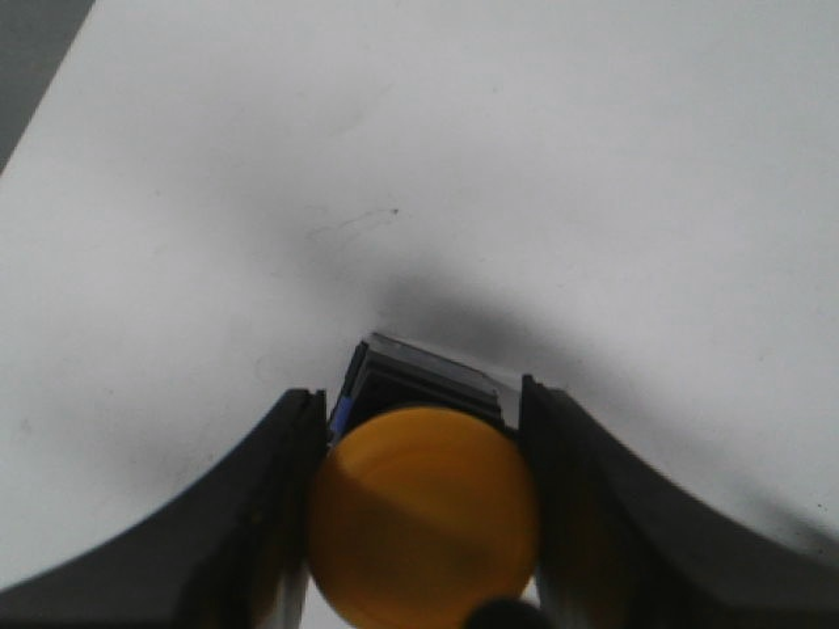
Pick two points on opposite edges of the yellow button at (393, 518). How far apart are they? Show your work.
Physical size ~ 3.7 cm
Opposite edges: (308, 518), (536, 518)
Apparent size = 536 - 308 = 228 px
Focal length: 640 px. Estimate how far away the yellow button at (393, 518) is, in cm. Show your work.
Depth = focal length * physical size / apparent size = 640 * 3.7 / 228 = 10.4 cm
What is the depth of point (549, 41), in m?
0.17
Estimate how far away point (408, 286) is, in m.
0.17
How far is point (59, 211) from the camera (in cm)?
16.7
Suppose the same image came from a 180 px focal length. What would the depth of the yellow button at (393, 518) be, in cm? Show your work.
Depth = focal length * physical size / apparent size = 180 * 3.7 / 228 = 2.9 cm
